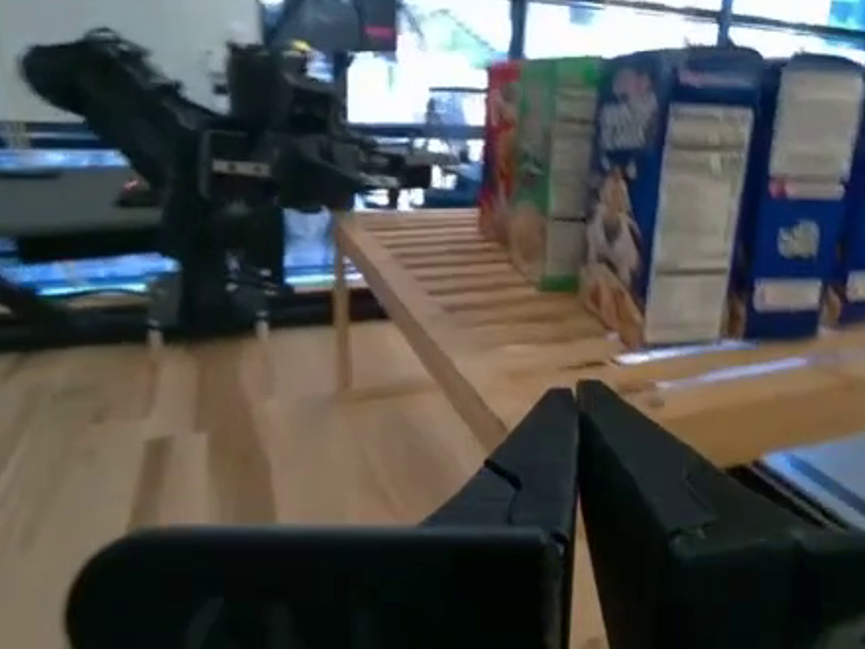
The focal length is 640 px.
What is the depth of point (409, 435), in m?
0.526
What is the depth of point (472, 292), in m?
0.351
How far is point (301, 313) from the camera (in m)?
0.752
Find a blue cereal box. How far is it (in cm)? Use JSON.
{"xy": [675, 107], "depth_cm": 24.2}
